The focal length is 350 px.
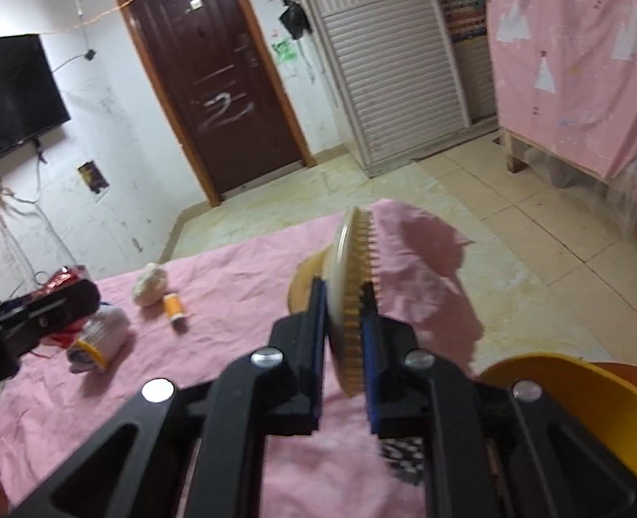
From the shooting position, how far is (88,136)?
1674 millimetres

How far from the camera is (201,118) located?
7.790 feet

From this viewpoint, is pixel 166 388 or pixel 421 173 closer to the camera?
pixel 166 388

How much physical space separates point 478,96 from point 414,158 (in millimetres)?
618

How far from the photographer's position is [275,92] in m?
2.322

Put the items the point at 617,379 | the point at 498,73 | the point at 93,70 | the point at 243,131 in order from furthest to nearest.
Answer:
the point at 243,131
the point at 93,70
the point at 498,73
the point at 617,379

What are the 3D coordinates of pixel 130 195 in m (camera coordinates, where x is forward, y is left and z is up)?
(2.035, 1.241, 0.376)

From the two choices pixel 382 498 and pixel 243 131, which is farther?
pixel 243 131

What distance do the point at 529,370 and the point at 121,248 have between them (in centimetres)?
199.0

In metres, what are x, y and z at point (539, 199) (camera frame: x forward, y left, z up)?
(1.356, -1.010, 0.242)

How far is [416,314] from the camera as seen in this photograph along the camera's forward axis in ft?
0.854

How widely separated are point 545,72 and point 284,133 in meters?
1.913

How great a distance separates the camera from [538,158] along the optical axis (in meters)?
1.404

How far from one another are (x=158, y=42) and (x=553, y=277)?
276.3 centimetres

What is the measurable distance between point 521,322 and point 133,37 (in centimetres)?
282.6

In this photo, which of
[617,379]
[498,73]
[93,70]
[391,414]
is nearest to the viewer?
[391,414]

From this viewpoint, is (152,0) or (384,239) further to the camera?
(152,0)

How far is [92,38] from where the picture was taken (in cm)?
180.8

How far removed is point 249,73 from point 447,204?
66.26 inches

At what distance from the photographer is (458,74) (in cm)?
178.4

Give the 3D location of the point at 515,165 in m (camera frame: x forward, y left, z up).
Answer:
(1.558, -1.022, 0.461)

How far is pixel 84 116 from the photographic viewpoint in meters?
1.655

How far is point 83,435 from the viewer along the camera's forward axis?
250 mm
